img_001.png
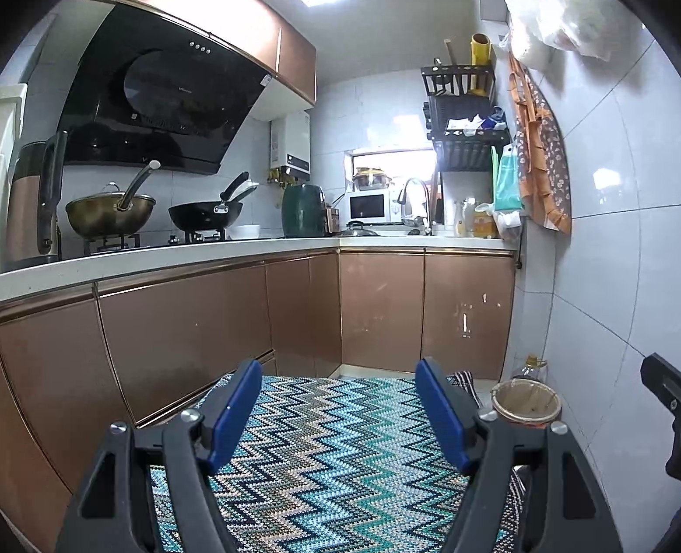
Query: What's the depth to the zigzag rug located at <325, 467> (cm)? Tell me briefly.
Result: Its depth is about 33.3 centimetres.
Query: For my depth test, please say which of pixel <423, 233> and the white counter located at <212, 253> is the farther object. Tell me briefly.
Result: pixel <423, 233>
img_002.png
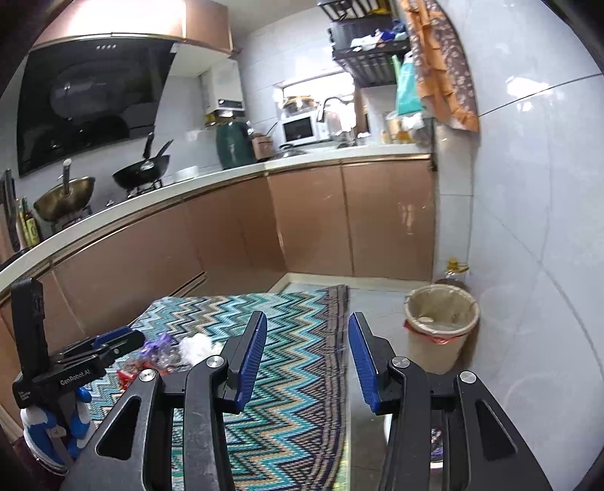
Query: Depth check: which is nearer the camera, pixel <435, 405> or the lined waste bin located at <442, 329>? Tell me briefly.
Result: Pixel <435, 405>, I think.
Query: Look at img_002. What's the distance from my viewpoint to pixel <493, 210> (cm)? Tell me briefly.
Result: It's about 50.8 centimetres away.
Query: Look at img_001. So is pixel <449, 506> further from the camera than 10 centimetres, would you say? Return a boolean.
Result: True
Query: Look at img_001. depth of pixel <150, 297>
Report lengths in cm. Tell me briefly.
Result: Around 49.0 centimetres.
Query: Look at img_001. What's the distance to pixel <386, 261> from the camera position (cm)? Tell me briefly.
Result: About 133.1 centimetres from the camera.
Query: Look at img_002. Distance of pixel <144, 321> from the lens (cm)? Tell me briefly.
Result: About 53.7 centimetres from the camera.
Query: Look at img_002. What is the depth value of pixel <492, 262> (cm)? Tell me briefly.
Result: Maybe 53.8 centimetres.
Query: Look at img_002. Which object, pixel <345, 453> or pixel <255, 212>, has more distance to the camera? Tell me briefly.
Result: Farther: pixel <255, 212>
